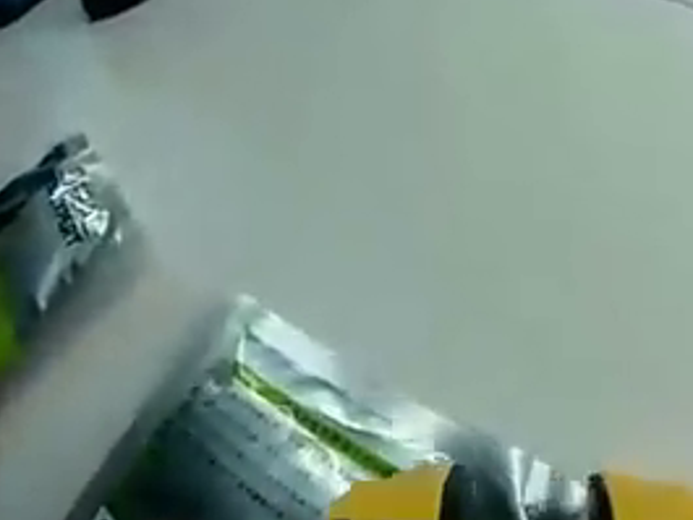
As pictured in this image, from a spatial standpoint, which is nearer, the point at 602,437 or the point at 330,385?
the point at 602,437

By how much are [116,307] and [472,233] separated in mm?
133

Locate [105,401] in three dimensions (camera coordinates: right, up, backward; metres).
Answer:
(-0.083, -0.046, -0.169)

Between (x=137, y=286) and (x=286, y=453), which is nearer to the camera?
(x=286, y=453)

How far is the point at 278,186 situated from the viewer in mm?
217

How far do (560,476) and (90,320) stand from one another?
166 mm

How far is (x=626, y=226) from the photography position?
167 millimetres

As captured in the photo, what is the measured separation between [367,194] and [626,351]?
0.107m

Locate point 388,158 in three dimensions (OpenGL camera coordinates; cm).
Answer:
(1.6, 3.9, -21.5)

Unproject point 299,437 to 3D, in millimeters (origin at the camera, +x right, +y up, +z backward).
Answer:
(-14, -45, -139)

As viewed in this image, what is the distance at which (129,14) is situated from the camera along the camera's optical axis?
0.405m

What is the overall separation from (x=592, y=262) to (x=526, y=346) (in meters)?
0.038

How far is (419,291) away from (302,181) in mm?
72

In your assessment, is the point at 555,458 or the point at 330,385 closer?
the point at 555,458

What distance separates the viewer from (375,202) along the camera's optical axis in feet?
0.654

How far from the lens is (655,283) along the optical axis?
0.150 meters

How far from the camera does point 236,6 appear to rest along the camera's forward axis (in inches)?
14.05

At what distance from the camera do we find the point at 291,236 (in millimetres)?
198

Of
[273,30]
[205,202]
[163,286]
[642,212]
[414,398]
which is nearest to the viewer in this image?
[414,398]

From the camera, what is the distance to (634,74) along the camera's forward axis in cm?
22.2

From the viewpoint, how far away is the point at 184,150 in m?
0.249

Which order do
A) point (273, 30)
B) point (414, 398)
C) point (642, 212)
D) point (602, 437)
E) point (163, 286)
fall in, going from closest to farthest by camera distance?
point (602, 437)
point (414, 398)
point (642, 212)
point (163, 286)
point (273, 30)

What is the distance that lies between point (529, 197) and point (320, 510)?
0.410 feet
